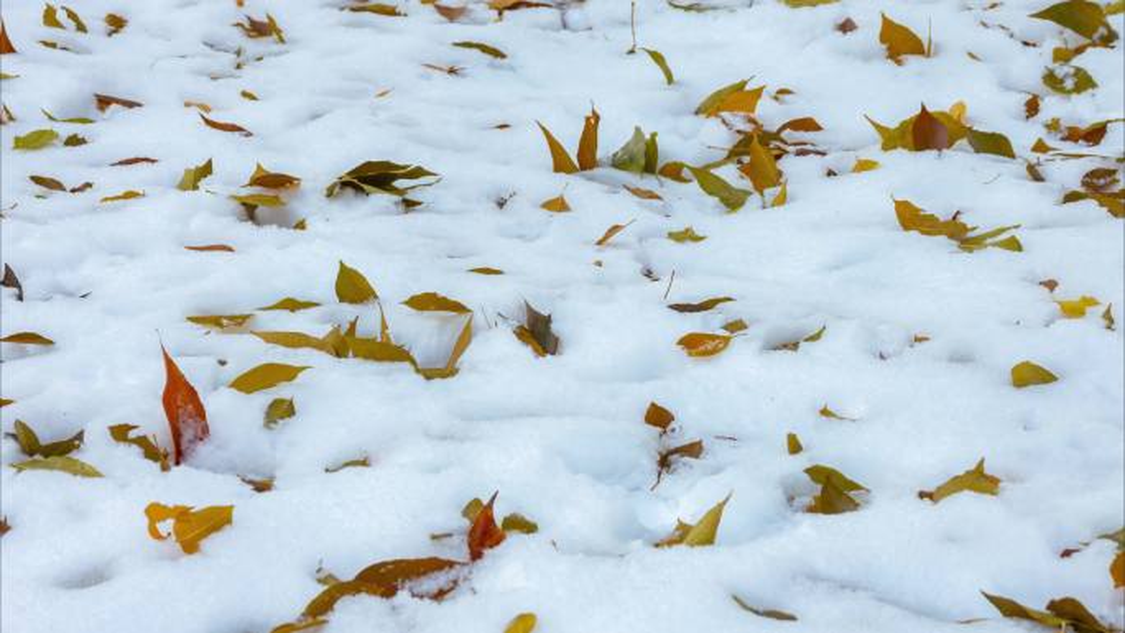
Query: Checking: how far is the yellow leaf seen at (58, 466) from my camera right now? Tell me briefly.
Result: The yellow leaf seen at (58, 466) sits about 1057 mm away.
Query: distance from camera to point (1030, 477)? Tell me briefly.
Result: I'd estimate 1052 mm.
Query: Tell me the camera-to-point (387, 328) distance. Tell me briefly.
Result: Around 1228 mm.
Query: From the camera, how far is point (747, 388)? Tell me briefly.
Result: 1159 mm, roughly.
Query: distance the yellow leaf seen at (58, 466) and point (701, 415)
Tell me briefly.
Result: They're about 483 mm apart.
